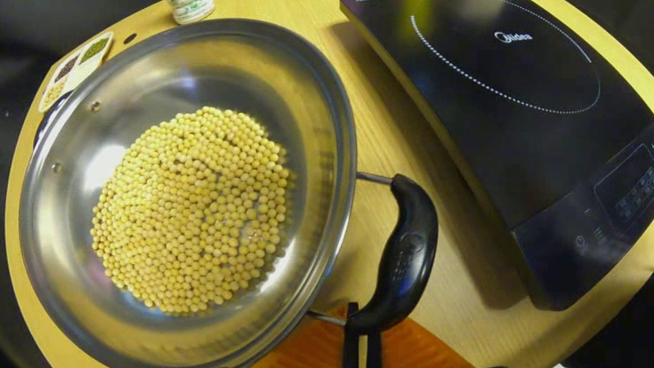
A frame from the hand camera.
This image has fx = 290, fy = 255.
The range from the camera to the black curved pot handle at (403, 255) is 3.9 in.
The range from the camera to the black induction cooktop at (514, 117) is 6.2 in.
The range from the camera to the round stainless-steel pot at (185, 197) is 7.6 in.
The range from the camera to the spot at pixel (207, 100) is 8.7 in.
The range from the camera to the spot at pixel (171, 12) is 14.3 in.
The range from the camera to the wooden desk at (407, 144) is 8.1 in.
